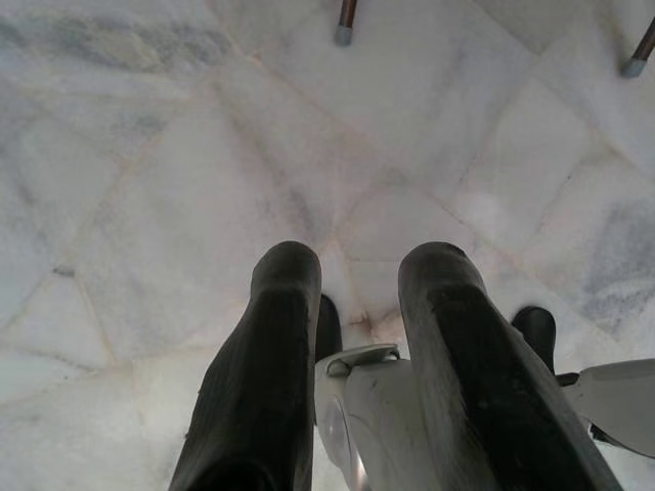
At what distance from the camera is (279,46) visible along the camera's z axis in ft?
2.011

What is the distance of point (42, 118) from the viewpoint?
0.599 metres

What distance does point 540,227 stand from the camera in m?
0.634

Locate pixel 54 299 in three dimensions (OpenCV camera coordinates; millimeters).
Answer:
(-394, 76, 598)

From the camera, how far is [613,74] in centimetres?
64.3

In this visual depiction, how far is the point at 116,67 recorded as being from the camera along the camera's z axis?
1.979 feet

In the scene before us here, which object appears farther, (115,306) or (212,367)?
(115,306)

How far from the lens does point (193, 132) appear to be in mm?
607

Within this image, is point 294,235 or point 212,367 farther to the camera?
point 294,235

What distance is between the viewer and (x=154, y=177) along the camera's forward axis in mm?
604

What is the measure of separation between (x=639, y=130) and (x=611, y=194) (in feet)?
0.366

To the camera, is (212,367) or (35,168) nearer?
(212,367)

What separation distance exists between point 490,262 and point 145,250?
51.0 centimetres

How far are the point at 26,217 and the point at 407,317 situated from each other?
0.679 metres

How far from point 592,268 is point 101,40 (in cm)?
80.9

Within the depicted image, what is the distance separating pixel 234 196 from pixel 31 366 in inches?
14.89

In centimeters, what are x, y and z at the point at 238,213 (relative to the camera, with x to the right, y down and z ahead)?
(-13.1, -4.8, 60.9)

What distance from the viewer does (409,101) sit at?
62.3cm

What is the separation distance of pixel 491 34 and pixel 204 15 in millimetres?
433

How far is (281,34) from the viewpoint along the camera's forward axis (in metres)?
0.613

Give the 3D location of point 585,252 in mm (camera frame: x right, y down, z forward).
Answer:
(397, 9, 638)
